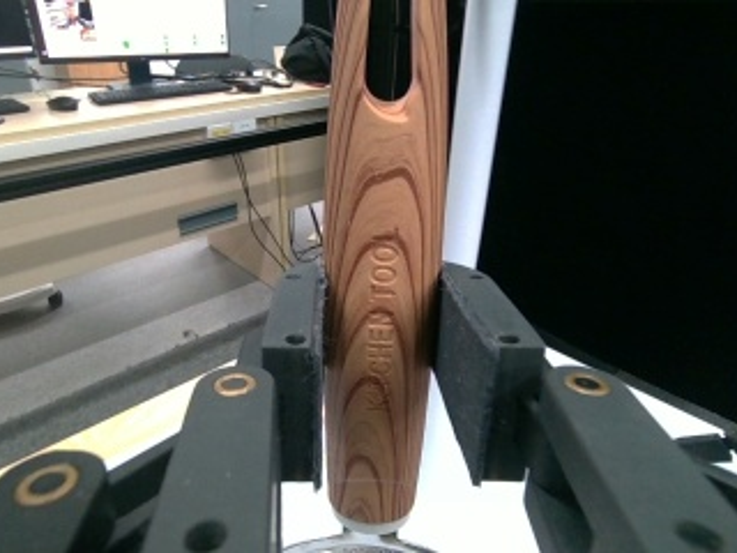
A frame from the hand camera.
| viewer distance to the wood-grain handle seen at (383, 275) (centimetres) | 10 |
| lens-to-spot at pixel (229, 353) distance (centimetres) | 157 |
| range offset the spot at pixel (224, 213) behind the spot at pixel (514, 494) (centimetres) | 117 |
